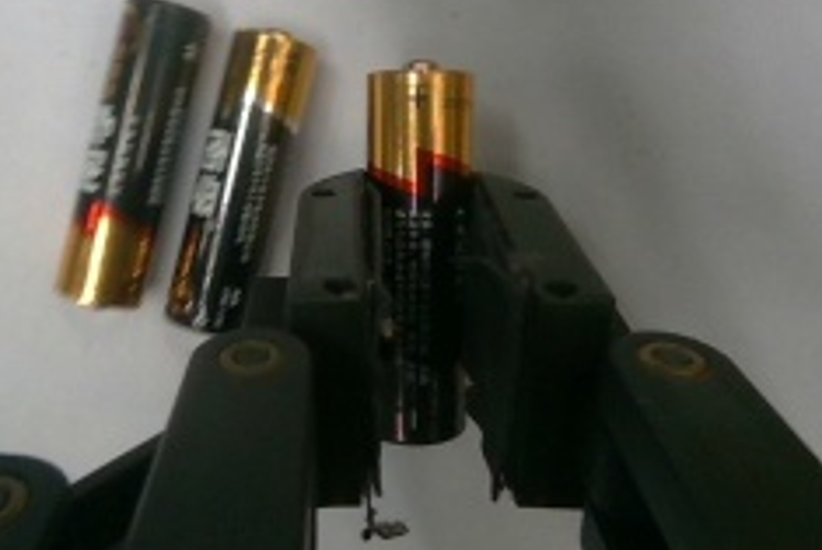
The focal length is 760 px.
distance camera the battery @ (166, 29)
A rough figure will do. 12 cm.
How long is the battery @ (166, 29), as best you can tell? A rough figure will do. 5 cm.
